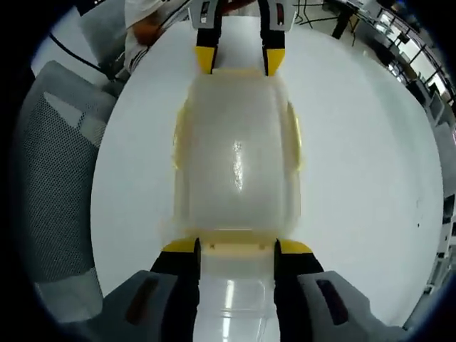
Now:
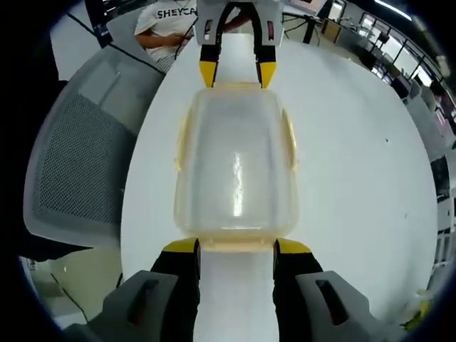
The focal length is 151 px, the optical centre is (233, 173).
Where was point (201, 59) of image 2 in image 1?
moved
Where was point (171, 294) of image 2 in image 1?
on the gripper
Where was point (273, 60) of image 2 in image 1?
moved
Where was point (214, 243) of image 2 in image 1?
moved
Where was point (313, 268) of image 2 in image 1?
on the gripper
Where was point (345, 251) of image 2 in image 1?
out of view
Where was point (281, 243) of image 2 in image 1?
on the gripper
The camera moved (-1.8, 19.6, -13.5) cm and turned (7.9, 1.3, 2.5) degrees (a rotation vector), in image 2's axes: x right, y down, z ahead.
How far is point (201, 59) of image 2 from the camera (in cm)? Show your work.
Match in image 1: it moved, so can't triangulate
Depth by eye ≈ 13.7 cm
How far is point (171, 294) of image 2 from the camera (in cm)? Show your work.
Match in image 1: it moves with the camera, so can't triangulate
Depth by eye ≈ 4.4 cm
